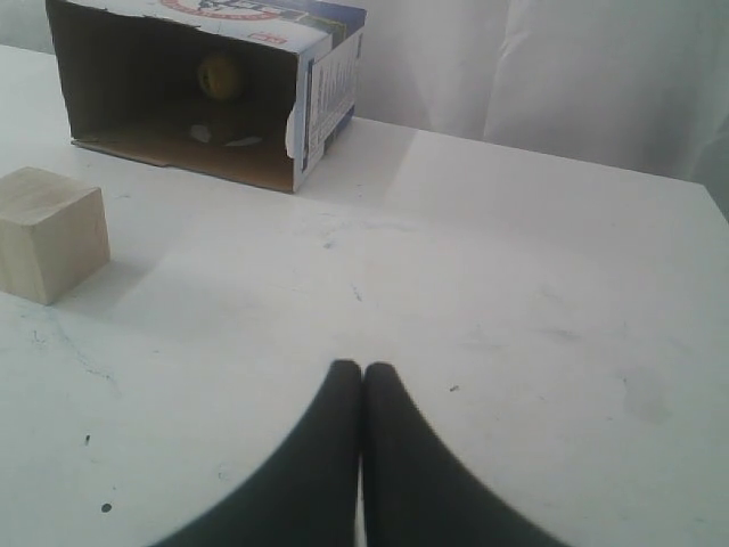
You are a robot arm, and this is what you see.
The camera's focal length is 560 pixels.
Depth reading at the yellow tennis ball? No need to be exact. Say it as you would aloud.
Sixty-seven centimetres.
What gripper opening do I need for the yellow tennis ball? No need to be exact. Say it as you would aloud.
Five centimetres.
